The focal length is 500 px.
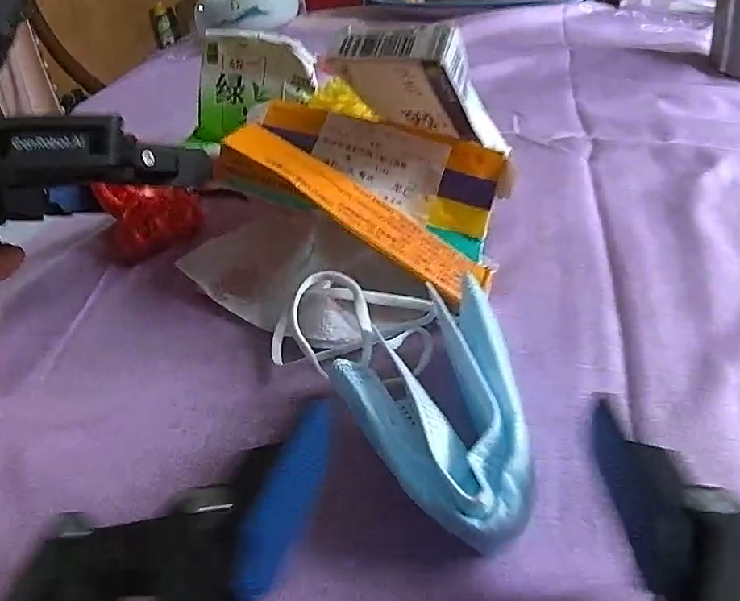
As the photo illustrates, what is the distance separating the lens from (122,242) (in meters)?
0.233

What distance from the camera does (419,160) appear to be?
0.191m

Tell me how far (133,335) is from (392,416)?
13.7 centimetres

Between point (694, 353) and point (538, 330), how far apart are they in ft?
0.182

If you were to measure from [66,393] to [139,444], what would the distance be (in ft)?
0.184

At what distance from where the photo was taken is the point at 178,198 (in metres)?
0.238

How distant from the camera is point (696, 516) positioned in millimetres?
64

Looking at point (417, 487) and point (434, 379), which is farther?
point (434, 379)

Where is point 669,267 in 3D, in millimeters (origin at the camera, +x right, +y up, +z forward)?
(116, 12, 168)

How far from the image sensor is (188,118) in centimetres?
38.2

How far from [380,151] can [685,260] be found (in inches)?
5.20

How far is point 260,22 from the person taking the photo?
53.0 centimetres

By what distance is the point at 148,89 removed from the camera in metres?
0.490

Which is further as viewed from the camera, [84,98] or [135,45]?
[135,45]

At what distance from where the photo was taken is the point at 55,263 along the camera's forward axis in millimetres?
261

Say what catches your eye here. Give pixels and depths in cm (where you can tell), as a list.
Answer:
- flattened box (371, 187)
- face mask (452, 442): 10.9 cm

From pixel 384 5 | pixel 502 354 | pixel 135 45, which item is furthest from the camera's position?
pixel 135 45

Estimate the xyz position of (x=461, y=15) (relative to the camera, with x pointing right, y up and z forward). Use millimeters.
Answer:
(87, 304, 461)
